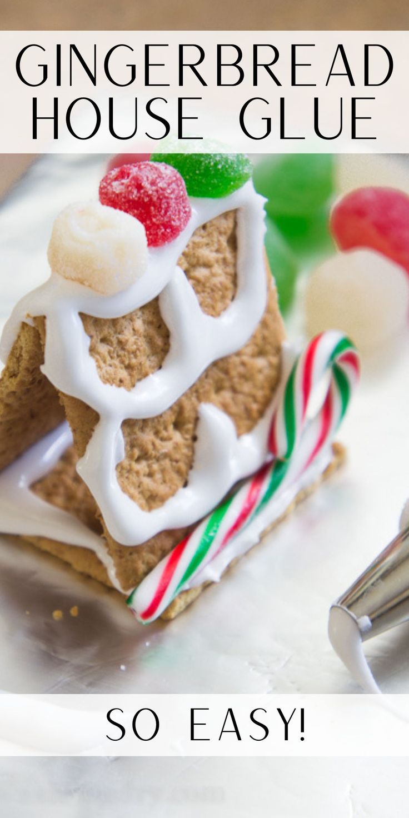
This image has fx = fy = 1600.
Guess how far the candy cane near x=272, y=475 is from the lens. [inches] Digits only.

13.4

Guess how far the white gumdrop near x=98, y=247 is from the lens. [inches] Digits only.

11.1

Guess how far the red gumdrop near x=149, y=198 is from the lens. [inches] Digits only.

11.6

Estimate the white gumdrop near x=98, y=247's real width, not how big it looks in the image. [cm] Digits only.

1.8

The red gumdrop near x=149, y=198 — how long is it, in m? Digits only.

0.017

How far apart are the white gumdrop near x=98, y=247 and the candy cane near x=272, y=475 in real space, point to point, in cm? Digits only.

8.0

